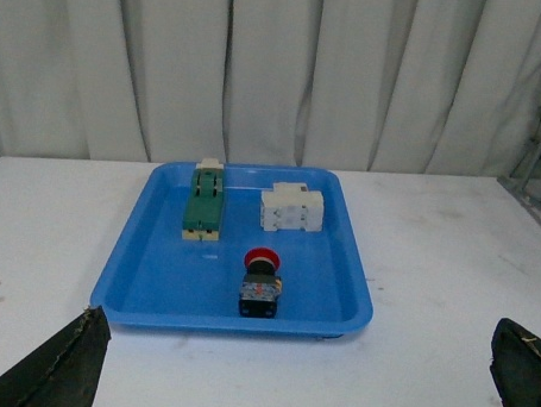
- camera-to-surface at x=164, y=370 distance: 0.41 metres
- the surface at x=86, y=285 depth from viewpoint: 0.50 metres
- front-most of the surface at x=232, y=239, the surface at x=212, y=342: The surface at x=212, y=342
- the button near x=262, y=283 depth (from camera): 0.46 metres
- lens-to-surface at x=39, y=182 distance: 0.68 metres
- the surface at x=488, y=127 distance from lens: 0.71 metres
